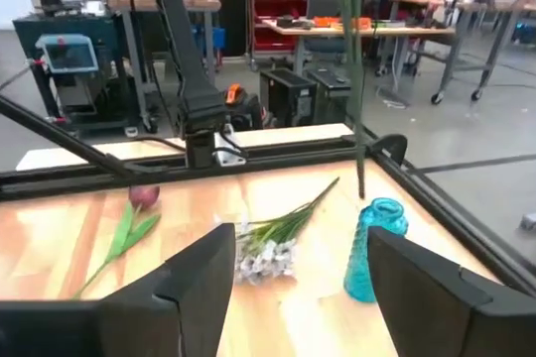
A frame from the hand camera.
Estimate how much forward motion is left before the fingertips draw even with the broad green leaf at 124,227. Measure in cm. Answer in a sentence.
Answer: The approach-axis offset between the TCP and the broad green leaf at 124,227 is 32.5 centimeters.
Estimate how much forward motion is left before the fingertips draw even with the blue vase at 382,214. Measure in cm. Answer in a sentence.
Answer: The approach-axis offset between the TCP and the blue vase at 382,214 is 21.6 centimeters.
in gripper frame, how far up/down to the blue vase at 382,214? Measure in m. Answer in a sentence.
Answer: For the arm to point straight at the blue vase at 382,214, its up/down shift in the gripper's own frame is 0.102 meters down.
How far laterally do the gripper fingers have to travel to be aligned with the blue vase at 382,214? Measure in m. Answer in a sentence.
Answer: The TCP must translate sideways to align with the blue vase at 382,214, by 0.108 meters right.
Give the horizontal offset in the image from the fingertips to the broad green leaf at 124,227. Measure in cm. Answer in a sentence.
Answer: Lining my fingers up with the broad green leaf at 124,227 takes a sideways move of 23.3 centimeters left.
